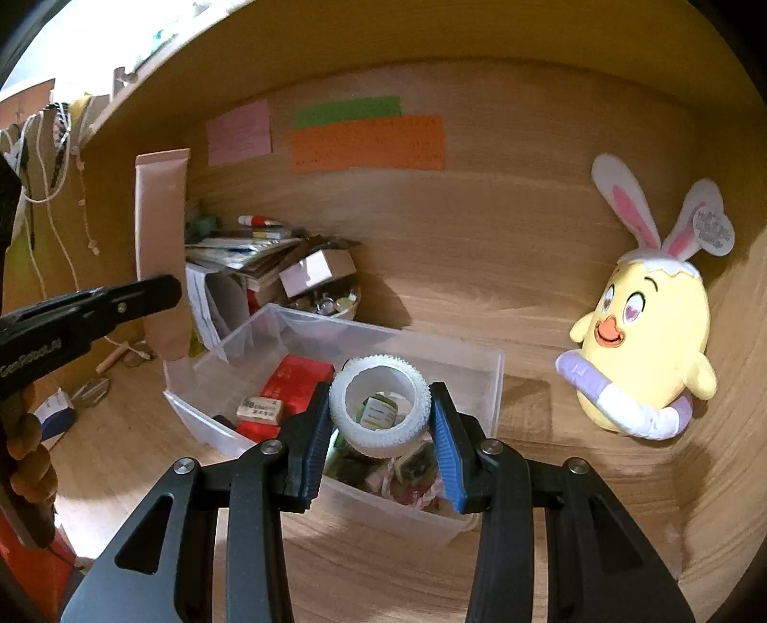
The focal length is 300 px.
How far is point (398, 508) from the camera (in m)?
0.135
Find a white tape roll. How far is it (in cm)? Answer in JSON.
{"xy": [363, 377], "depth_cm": 11.5}
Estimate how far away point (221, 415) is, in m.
0.247
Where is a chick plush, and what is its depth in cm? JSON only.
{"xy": [627, 353], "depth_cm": 17.9}
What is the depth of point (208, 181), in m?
0.416
